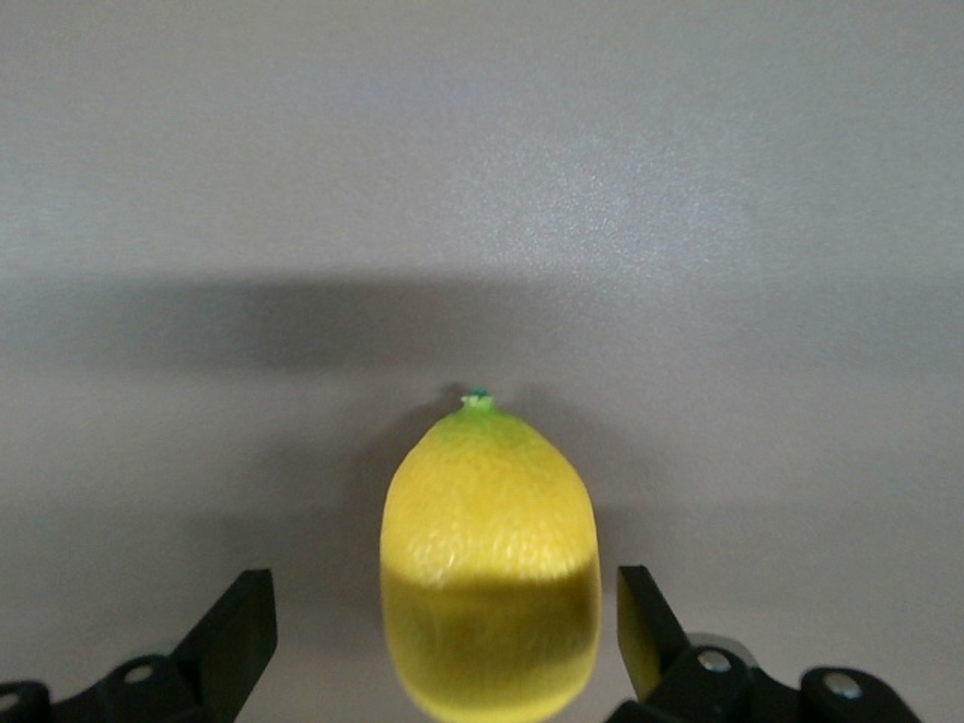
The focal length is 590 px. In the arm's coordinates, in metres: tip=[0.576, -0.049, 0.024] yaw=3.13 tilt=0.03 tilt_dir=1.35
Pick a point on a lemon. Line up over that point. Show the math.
Lemon: pixel (490, 549)
Spot straight below the gripper: (447, 576)
Offset right in the picture ~ 0.013 m
Offset up in the picture ~ 0.022 m
Picture right, in the arm's axes = (cos(yaw), sin(yaw)) = (cos(3.13), sin(3.13)) = (-1.000, 0.012)
Picture up, in the arm's axes = (-sin(yaw), cos(yaw)) = (-0.012, -1.000)
Move = offset right * picture right + offset up * picture up = 0.013 * (-1.000, 0.012) + 0.022 * (-0.012, -1.000) = (-0.013, -0.022) m
Goal = tip + move = (0.576, -0.049) + (-0.013, -0.022) = (0.563, -0.071) m
Distance to move = sqrt((-0.013)**2 + (-0.022)**2) = 0.026 m
Lined up before moving (within 0.02 m)? 0.026 >= 0.02, so no
